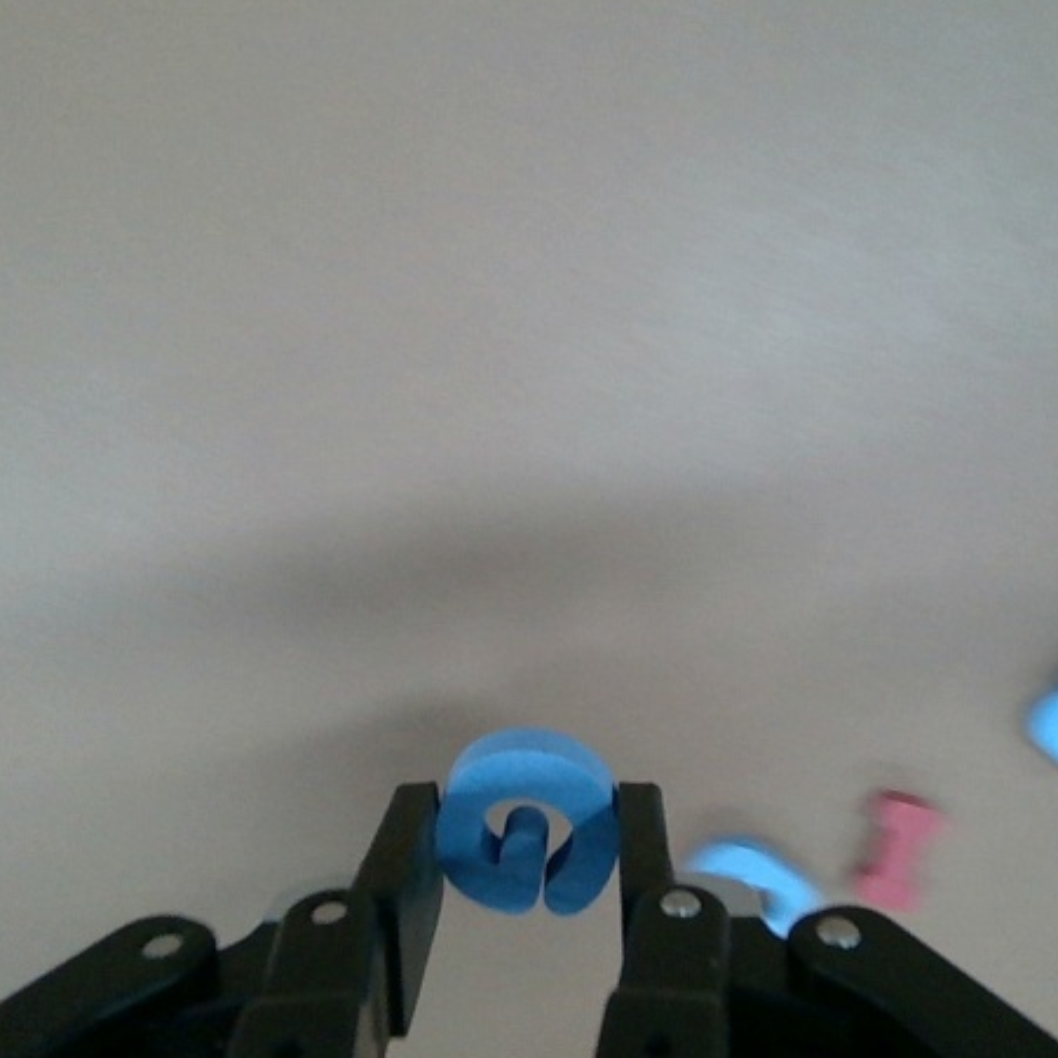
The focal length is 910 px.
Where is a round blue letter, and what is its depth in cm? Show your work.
Position in the image: (524, 824)
Edges: (526, 730), (526, 911)
Span in pixels = 911 − 730 = 181 px
True span ≈ 3.1 cm
Depth = focal length × true span / span in pixels = 910 × 3.1 / 181 = 15.6 cm
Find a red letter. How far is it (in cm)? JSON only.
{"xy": [899, 848], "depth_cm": 26.0}
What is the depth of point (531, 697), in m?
0.263
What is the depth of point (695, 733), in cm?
26.1
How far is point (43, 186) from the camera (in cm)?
25.7
